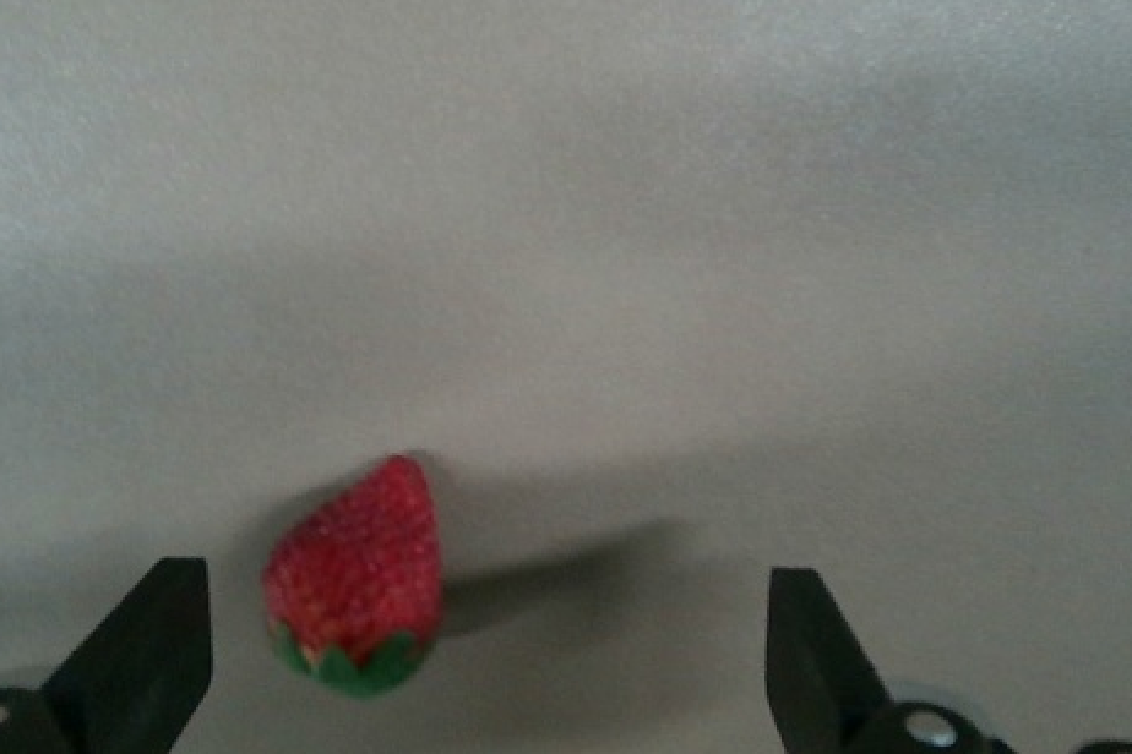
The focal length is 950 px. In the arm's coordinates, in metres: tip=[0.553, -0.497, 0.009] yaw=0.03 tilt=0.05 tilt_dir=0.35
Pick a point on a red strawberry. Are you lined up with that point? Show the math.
Red strawberry: pixel (354, 578)
Where the gripper would land: (490, 586)
Gap right in the picture: about -0.022 m
Gap up in the picture: about 0.013 m
Picture right, in the arm's axes = (cos(yaw), sin(yaw)) = (cos(0.03), sin(0.03)) = (1.000, 0.030)
Picture up, in the arm's axes = (-sin(yaw), cos(yaw)) = (-0.030, 1.000)
Move = gap right * picture right + gap up * picture up = -0.022 * (1.000, 0.030) + 0.013 * (-0.030, 1.000) = (-0.022, 0.012) m
Goal = tip + move = (0.553, -0.497) + (-0.022, 0.012) = (0.531, -0.485) m
Length of the move = sqrt((-0.022)^2 + 0.012^2) = 0.025 m
Lined up (within 0.02 m)? 0.025 >= 0.02, so no
